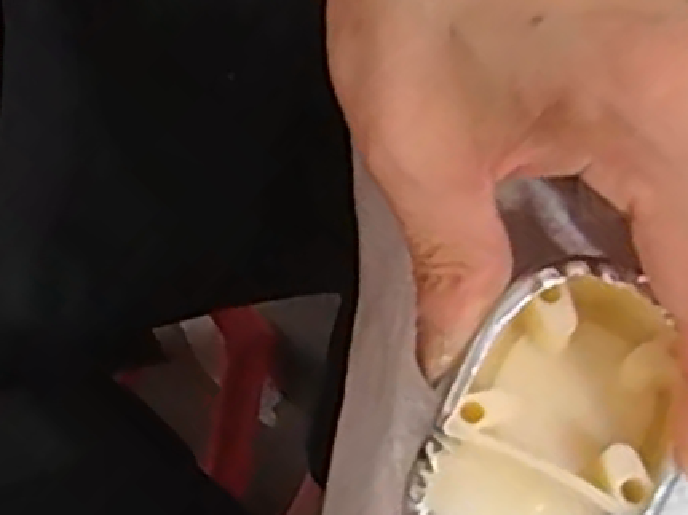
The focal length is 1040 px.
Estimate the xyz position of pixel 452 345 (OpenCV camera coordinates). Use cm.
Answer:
(2.2, 1.8, 21.7)

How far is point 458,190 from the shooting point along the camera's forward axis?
0.21 metres

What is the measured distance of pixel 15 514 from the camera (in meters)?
0.36

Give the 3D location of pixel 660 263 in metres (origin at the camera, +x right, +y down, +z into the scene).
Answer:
(0.056, 0.001, 0.192)

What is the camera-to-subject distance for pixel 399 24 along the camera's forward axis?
201 mm

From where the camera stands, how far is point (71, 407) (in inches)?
14.61

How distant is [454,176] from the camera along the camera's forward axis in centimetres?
20.9

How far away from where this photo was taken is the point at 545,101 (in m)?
0.19

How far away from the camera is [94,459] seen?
370mm

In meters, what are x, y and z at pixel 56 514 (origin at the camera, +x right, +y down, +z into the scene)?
(-0.104, 0.093, 0.362)

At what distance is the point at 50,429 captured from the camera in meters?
0.37

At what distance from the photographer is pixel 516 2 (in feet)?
0.63
